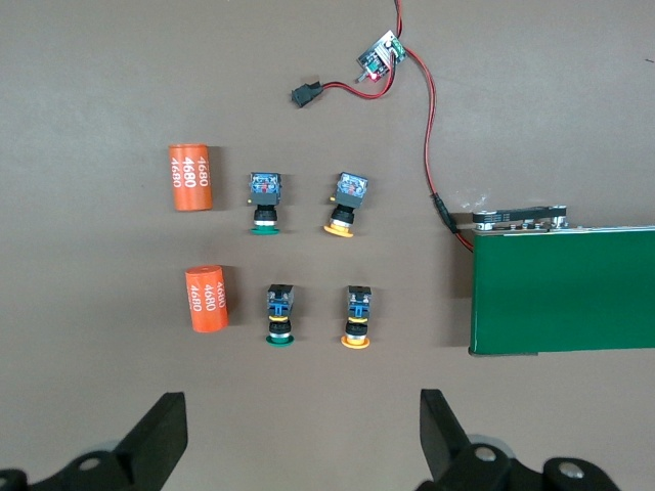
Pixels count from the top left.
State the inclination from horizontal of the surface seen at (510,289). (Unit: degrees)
2
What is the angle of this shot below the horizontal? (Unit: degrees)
79
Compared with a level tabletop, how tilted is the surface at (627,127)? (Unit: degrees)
0
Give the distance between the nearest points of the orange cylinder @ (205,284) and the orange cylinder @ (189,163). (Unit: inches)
2.9
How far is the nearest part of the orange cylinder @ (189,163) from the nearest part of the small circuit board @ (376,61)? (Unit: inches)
7.9
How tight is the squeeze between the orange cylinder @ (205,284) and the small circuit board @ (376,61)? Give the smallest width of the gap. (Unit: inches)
11.4
